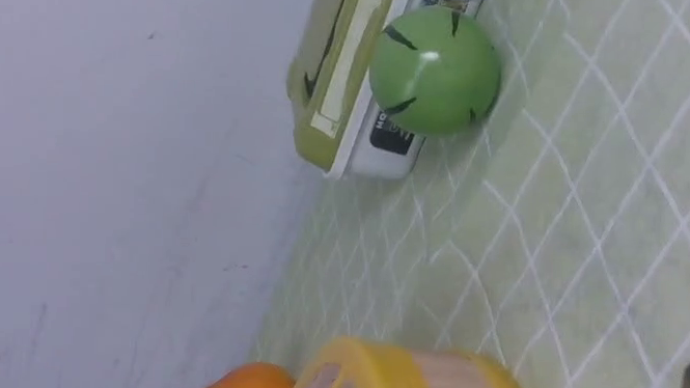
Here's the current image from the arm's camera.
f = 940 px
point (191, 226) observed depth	33 inches
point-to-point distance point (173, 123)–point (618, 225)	20 inches
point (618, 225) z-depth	15 inches
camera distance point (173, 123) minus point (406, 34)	11 inches
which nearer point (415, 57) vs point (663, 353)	point (663, 353)
